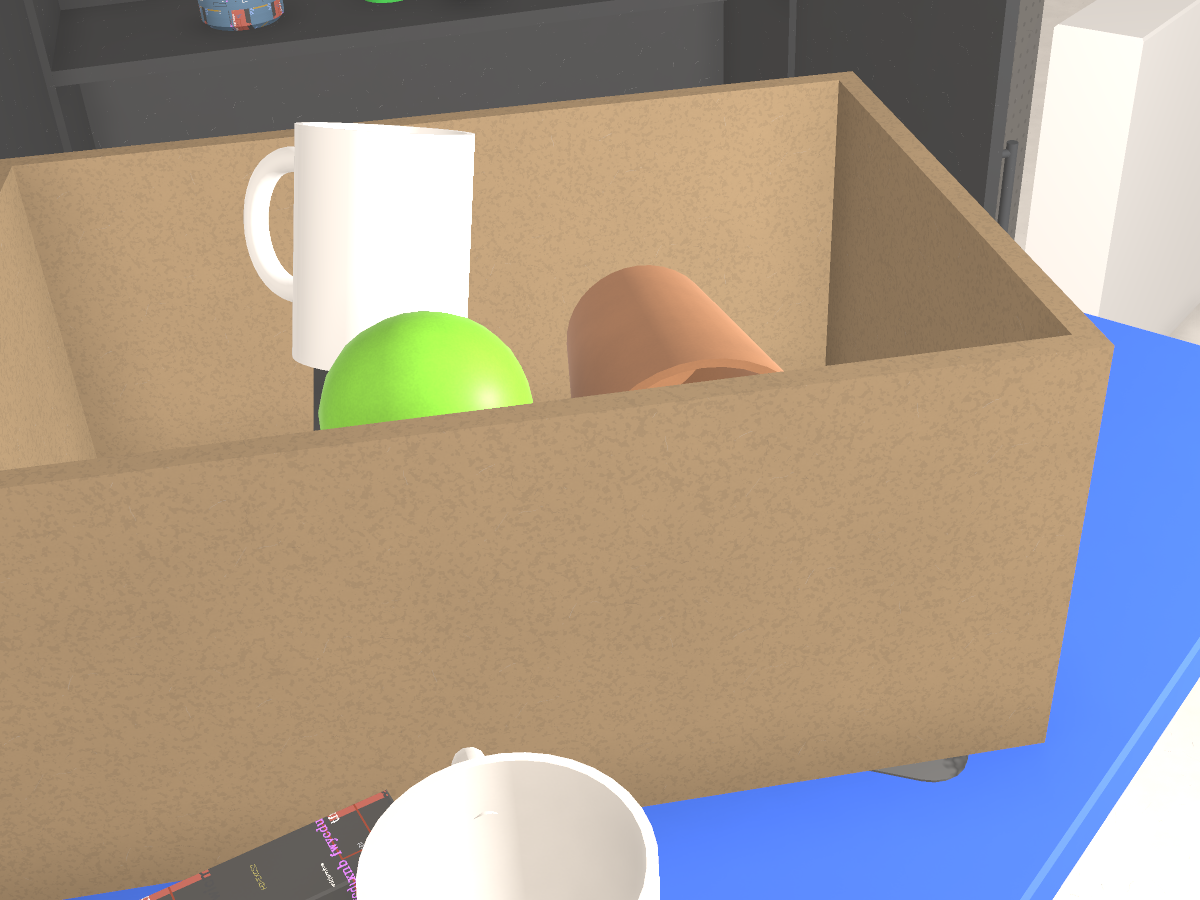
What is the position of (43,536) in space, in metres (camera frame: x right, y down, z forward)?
(-0.161, 0.025, 0.415)

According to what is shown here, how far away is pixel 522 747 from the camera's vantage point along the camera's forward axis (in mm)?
492

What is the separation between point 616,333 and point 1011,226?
6.517 ft

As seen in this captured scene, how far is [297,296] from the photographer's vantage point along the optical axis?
0.545 metres

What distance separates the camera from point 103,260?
63.5cm

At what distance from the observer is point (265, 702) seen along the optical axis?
462 mm

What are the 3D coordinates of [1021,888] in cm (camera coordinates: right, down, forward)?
(14.2, 14.7, 48.2)

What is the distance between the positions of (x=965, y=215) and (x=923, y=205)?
4.0 cm

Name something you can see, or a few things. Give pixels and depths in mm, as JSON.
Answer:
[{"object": "mug", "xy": [365, 228], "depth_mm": 522}]

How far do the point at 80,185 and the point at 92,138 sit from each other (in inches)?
46.83

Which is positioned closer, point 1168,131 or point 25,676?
point 25,676

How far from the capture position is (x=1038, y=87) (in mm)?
3641

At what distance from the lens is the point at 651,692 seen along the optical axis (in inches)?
19.22

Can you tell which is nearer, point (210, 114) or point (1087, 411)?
point (1087, 411)

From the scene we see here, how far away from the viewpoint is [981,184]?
4.411ft

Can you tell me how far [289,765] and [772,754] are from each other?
0.169m

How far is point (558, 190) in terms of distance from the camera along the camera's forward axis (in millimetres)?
653

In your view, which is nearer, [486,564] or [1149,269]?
[486,564]
